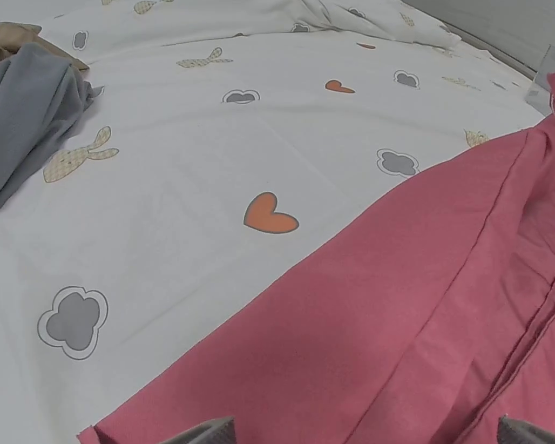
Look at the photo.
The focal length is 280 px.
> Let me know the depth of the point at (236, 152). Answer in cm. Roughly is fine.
26
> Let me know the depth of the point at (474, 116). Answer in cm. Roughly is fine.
36
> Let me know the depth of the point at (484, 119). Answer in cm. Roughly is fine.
36
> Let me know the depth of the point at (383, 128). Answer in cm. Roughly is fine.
30
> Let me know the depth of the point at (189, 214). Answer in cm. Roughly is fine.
21
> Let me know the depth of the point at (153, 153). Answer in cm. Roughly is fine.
27
